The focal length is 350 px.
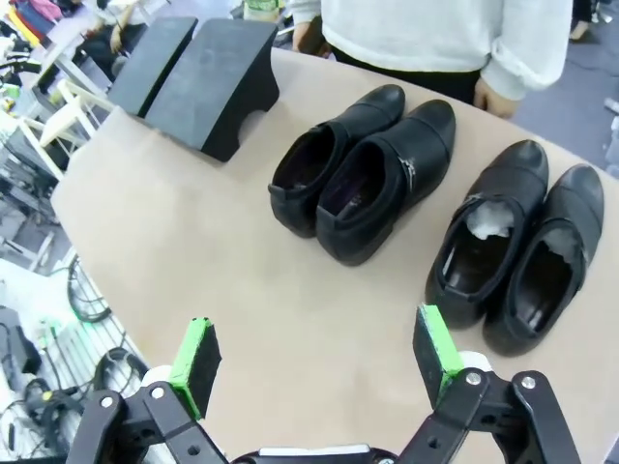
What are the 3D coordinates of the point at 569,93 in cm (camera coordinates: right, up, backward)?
(136.8, 77.7, -137.1)

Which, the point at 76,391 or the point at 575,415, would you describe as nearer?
the point at 575,415

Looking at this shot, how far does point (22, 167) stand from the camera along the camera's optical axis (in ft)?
5.937

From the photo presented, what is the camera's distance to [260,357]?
423 mm

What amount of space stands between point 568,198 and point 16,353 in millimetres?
1256

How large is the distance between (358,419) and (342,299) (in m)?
0.145

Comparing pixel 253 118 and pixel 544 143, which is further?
pixel 253 118

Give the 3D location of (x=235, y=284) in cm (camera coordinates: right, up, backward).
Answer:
(-10.3, -6.1, -47.5)

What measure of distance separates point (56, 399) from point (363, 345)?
75.0 cm

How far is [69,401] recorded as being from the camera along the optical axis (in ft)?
2.002

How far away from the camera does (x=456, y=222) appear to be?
1.110 feet

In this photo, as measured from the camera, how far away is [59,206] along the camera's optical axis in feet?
2.359

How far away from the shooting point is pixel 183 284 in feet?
1.652

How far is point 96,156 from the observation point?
74.1cm

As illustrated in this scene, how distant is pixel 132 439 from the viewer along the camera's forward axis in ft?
0.266

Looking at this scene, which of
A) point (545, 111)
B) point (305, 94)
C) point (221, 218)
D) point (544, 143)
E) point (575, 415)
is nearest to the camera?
point (575, 415)

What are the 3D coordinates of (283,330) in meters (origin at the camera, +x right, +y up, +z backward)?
(-0.033, -0.112, -0.429)

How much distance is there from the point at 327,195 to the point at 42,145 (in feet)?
5.702

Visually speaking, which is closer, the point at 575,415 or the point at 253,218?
the point at 575,415

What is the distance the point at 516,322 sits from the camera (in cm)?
27.1

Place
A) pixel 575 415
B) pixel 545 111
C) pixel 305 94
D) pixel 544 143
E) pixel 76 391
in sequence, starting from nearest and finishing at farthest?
1. pixel 575 415
2. pixel 544 143
3. pixel 305 94
4. pixel 76 391
5. pixel 545 111

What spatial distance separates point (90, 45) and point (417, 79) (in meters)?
2.470

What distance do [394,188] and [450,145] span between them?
0.434 feet
